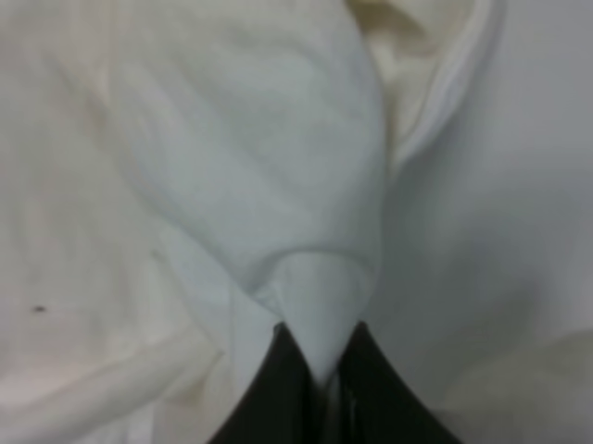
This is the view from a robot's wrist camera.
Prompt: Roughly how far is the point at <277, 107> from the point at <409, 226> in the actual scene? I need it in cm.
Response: 7.3 cm

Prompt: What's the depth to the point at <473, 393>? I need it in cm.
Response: 22.5 cm

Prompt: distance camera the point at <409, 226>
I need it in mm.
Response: 217 mm

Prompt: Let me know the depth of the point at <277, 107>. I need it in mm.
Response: 178 mm

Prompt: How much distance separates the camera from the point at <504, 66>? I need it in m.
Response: 0.249 m

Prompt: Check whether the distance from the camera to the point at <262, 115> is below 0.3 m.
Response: yes

